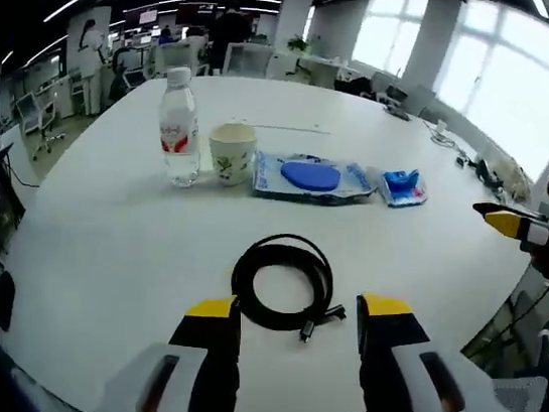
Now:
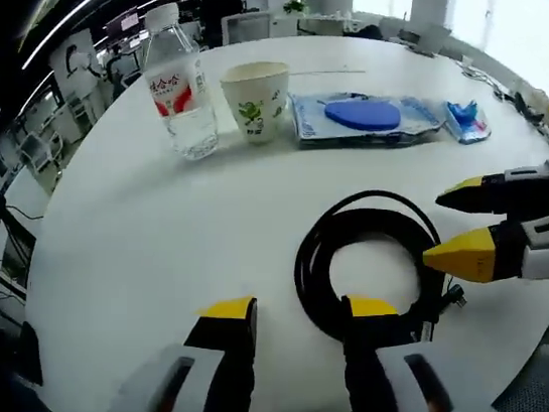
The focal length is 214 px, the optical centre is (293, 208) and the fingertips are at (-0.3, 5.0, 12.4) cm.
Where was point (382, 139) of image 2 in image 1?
[316, 198]
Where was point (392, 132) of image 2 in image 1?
[325, 194]
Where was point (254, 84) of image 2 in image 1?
[230, 145]
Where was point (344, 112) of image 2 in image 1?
[294, 172]
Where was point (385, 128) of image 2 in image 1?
[322, 189]
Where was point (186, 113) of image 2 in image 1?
[181, 153]
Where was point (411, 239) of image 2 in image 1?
[311, 269]
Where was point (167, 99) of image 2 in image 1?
[170, 140]
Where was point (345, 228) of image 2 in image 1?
[264, 256]
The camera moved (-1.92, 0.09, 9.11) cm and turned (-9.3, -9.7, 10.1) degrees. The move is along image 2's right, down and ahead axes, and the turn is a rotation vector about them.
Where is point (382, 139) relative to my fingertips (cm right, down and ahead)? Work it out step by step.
Same point in image 1: (316, 198)
Lens distortion: too large to triangulate
Estimated depth ≈ 22.1 cm
Right of the camera ≈ 10.2 cm
Down from the camera ≈ -7.9 cm
From the fingertips = (right, down, depth) - fingertips = (10.2, -7.9, 22.1) - (-0.3, 5.0, 12.4) = (10.5, -12.9, 9.7) cm
Between the fingers? no
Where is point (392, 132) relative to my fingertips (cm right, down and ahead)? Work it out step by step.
Same point in image 1: (325, 194)
Lens distortion: too large to triangulate
Estimated depth ≈ 22.0 cm
Right of the camera ≈ 11.6 cm
Down from the camera ≈ -8.9 cm
From the fingertips = (right, down, depth) - fingertips = (11.6, -8.9, 22.0) - (-0.3, 5.0, 12.4) = (11.9, -13.9, 9.6) cm
Between the fingers? no
